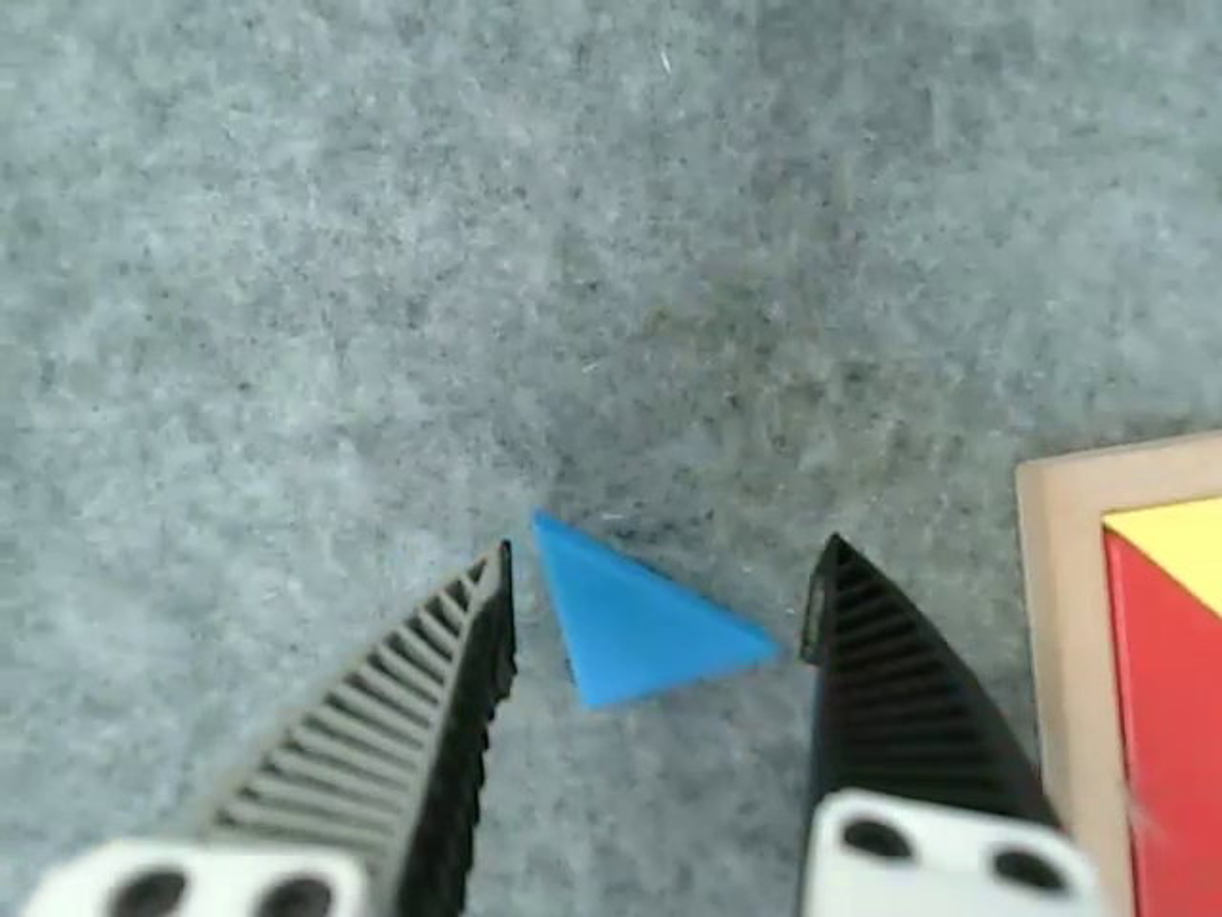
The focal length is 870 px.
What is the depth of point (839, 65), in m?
0.145
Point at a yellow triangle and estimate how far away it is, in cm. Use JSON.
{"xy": [1177, 535], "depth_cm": 14.5}
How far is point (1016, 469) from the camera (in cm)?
15.0
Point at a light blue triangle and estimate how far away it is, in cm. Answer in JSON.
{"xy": [642, 635], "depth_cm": 13.6}
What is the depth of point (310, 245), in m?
0.138
